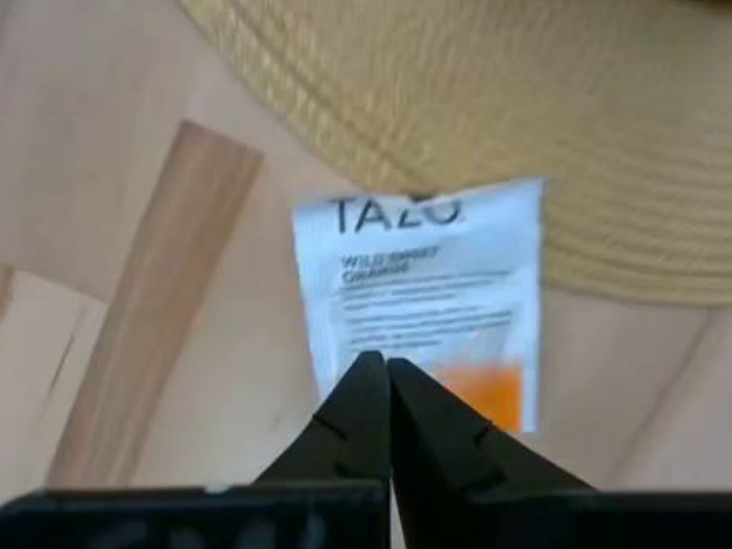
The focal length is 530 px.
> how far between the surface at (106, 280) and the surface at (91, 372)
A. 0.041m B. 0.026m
B
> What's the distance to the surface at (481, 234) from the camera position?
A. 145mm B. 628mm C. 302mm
A
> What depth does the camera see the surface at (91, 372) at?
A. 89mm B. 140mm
B
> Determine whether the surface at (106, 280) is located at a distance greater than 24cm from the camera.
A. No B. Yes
A
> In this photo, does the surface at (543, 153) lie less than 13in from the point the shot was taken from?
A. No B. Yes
B
